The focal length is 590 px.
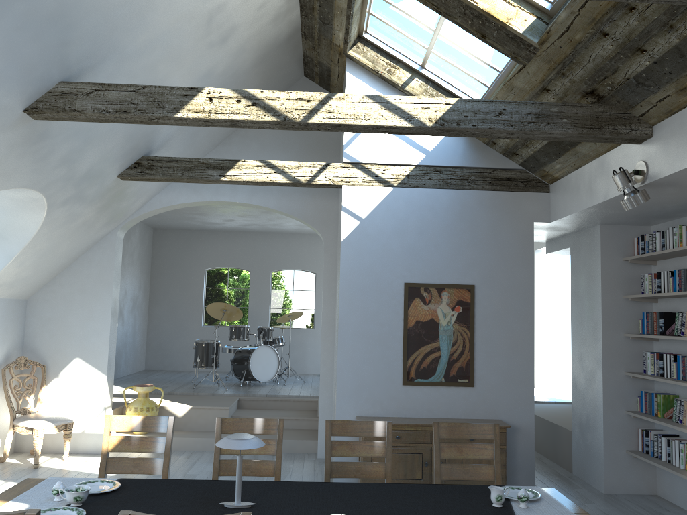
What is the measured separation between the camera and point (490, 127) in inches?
171

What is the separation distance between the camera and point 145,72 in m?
4.93

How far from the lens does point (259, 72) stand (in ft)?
21.6

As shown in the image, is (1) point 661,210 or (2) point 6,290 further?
(2) point 6,290

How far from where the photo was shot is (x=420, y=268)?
6197mm

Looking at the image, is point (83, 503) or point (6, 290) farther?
point (6, 290)

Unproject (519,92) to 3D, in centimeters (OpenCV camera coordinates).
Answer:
(149, -140, 502)

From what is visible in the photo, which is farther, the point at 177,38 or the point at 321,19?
the point at 321,19

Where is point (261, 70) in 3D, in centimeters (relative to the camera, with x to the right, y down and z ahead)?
(-91, -207, 656)

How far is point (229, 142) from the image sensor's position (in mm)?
7542

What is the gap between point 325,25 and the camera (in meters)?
6.00

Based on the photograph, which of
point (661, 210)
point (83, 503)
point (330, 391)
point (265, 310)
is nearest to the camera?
point (83, 503)

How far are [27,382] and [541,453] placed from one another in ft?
21.3

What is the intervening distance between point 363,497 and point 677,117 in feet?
10.7

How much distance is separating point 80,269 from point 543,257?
799 cm

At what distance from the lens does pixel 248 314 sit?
12.4 m

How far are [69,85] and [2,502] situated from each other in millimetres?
2773

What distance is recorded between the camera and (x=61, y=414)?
7.13 m

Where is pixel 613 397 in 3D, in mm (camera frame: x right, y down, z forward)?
(2789, 1445, 6146)

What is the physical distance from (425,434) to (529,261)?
2100 millimetres

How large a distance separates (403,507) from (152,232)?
10.5 m

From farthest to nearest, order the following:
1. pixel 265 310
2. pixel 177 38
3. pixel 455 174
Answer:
pixel 265 310 > pixel 455 174 > pixel 177 38

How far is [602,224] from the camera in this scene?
6308 mm
